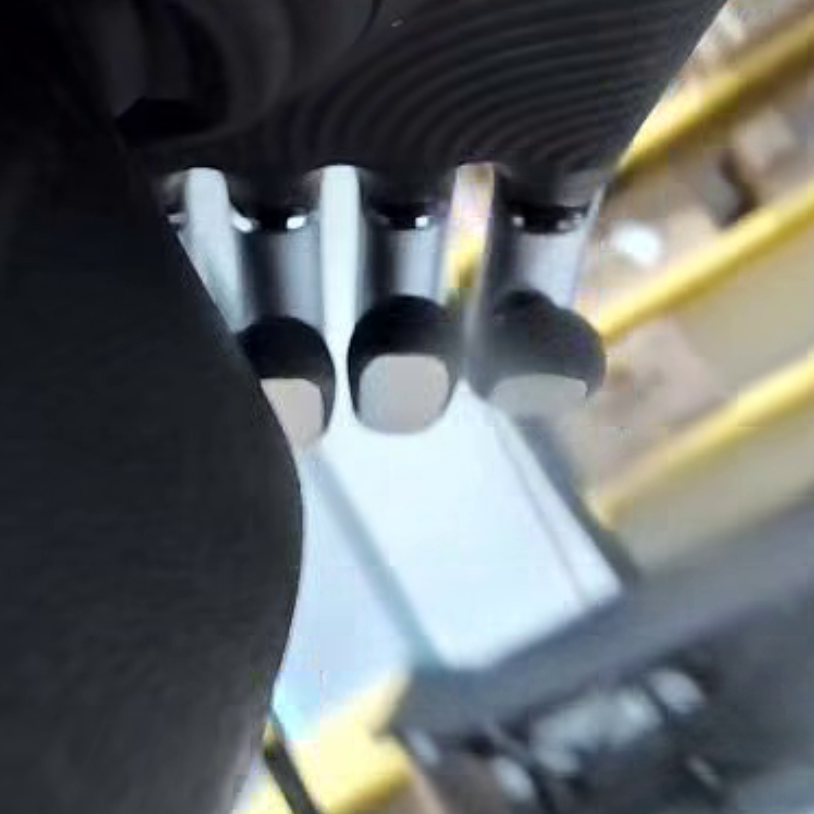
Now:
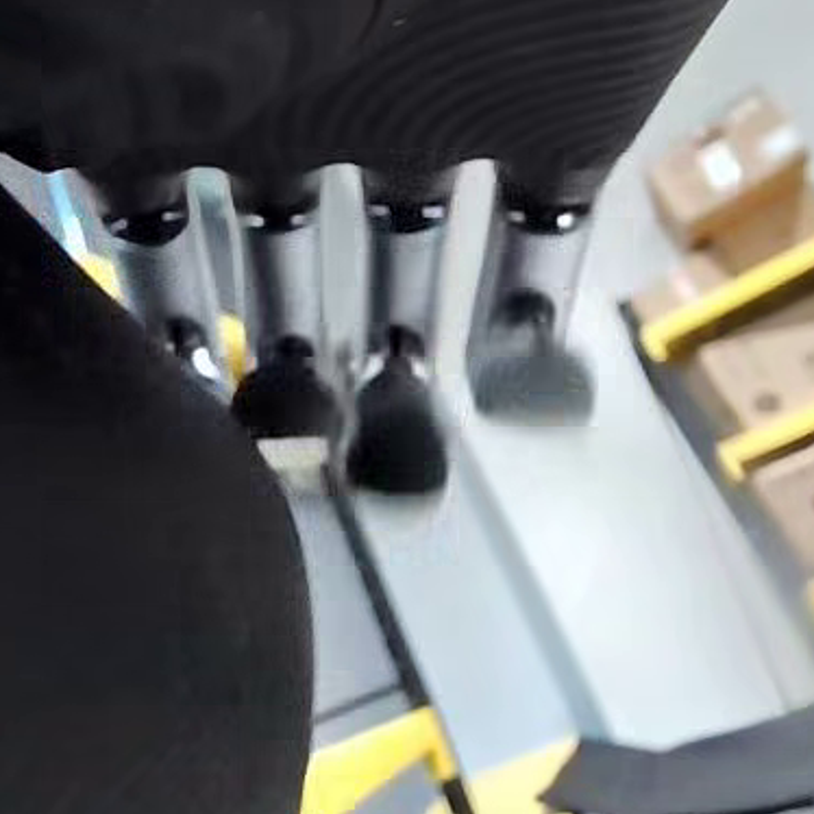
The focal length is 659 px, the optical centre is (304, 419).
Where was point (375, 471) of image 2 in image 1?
moved
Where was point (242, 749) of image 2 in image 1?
on the gripper
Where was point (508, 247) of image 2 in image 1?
on the gripper
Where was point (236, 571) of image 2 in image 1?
on the gripper
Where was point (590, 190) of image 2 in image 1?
on the gripper
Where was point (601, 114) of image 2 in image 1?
on the gripper
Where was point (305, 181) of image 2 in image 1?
on the gripper
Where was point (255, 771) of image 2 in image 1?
on the gripper
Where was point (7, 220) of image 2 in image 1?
on the gripper
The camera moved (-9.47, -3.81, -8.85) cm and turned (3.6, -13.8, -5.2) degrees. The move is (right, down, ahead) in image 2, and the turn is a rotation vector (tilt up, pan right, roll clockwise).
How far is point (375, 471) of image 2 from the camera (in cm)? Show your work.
Match in image 1: it moved, so can't triangulate
Estimated depth ≈ 12.4 cm
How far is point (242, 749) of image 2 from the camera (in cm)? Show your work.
Match in image 1: it moves with the camera, so can't triangulate
Estimated depth ≈ 7.6 cm
